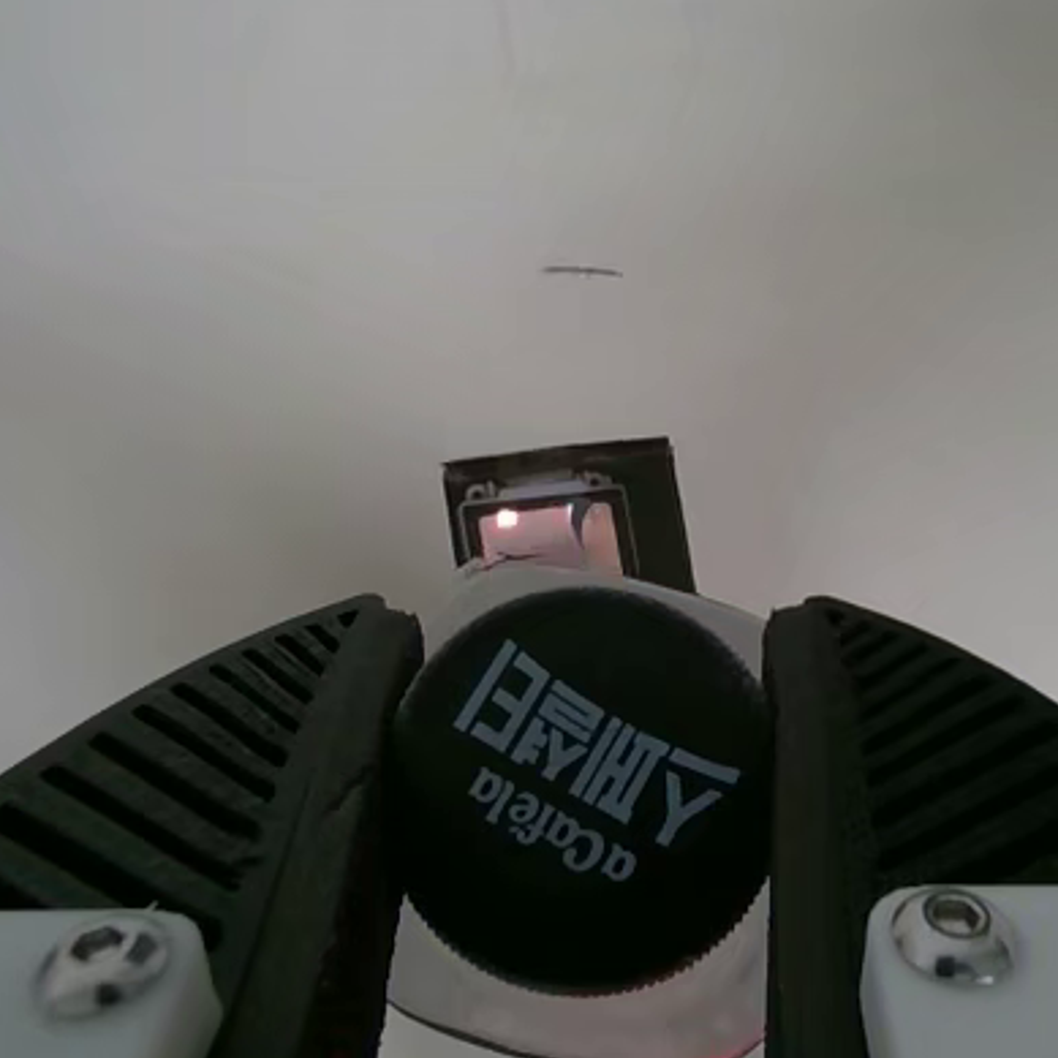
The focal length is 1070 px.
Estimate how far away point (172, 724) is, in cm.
9.7
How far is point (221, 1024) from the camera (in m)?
0.07
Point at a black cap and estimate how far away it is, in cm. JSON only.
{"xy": [577, 760], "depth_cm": 10.3}
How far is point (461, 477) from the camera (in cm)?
32.3
